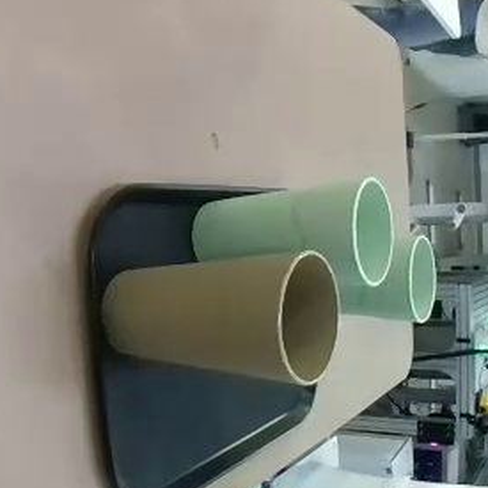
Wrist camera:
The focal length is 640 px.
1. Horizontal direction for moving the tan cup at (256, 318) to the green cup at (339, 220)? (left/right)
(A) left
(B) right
B
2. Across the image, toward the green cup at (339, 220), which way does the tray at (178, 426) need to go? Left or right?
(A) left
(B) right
B
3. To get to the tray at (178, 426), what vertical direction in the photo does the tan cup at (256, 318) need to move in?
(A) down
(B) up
A
